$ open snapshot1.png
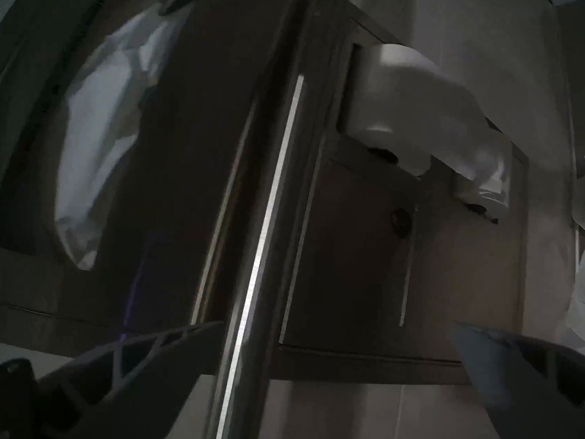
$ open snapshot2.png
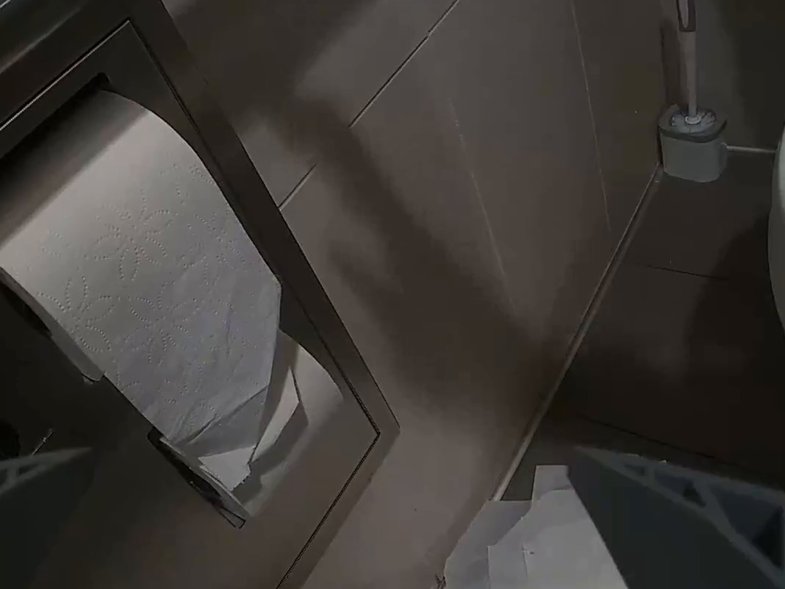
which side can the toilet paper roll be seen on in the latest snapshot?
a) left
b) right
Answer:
a) left
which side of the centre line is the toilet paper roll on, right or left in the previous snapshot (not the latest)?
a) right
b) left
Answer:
a) right
